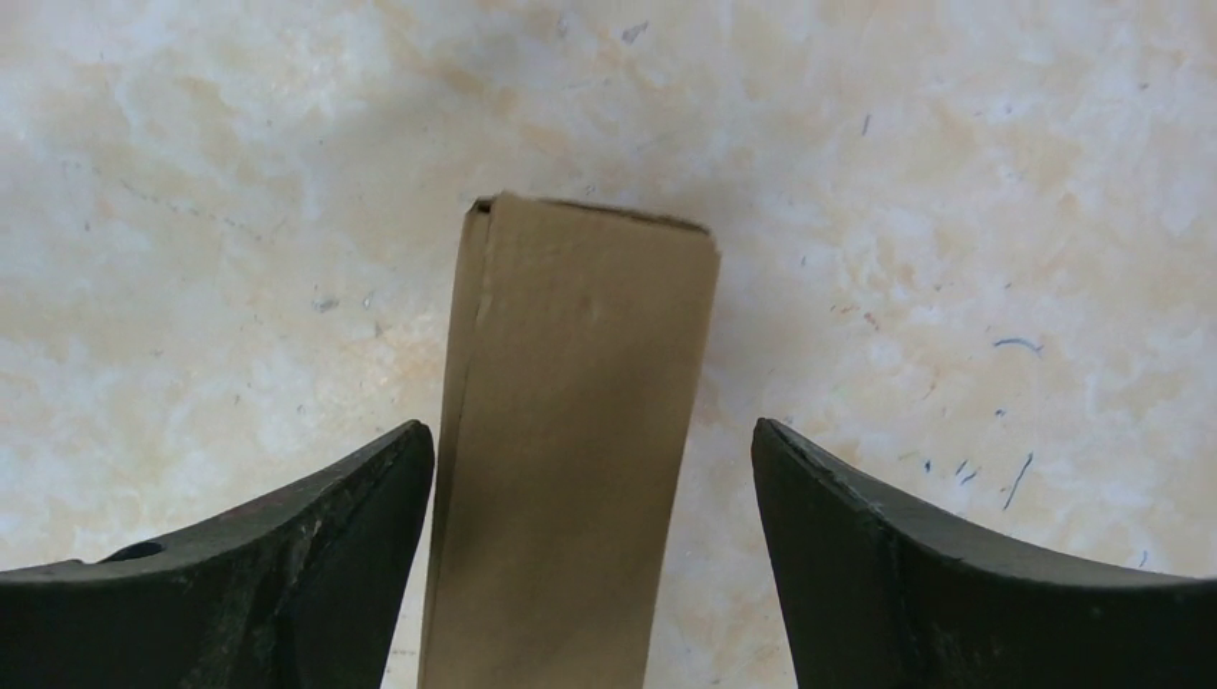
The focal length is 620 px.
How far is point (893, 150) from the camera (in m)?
0.229
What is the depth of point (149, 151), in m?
0.210
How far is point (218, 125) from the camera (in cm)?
21.1
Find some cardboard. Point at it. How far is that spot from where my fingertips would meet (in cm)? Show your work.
Where the fingertips would meet: pixel (592, 434), depth ≈ 14.9 cm
Cardboard: pixel (584, 280), depth ≈ 12.8 cm
Forward = object depth - fingertip depth = 12.8 - 14.9 = -2.1 cm
Right of the fingertips ≈ -0.1 cm
Down from the fingertips ≈ -3.4 cm
Straight-line distance = sqrt(forward^2 + right^2 + down^2) = sqrt((-2.1)^2 + (-0.1)^2 + (-3.4)^2) = 4.0 cm
